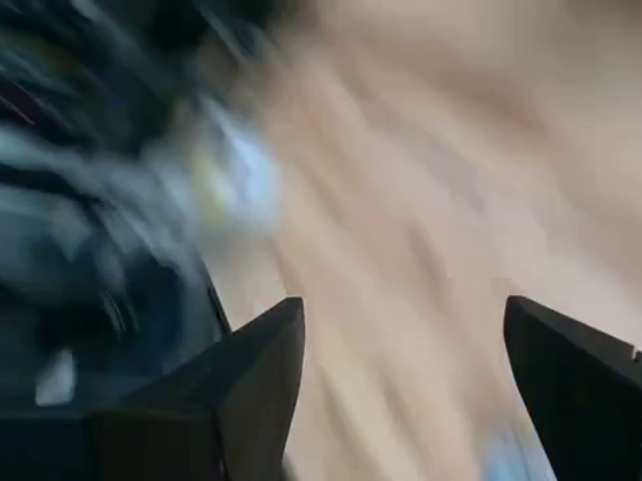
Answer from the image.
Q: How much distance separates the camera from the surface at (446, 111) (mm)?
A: 347
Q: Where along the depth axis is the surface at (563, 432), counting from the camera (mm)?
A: 75
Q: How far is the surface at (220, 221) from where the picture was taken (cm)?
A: 58.6
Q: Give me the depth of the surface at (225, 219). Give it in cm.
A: 58.0
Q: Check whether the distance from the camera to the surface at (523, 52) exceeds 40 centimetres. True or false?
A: false
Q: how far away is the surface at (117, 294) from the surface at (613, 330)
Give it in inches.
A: 30.9
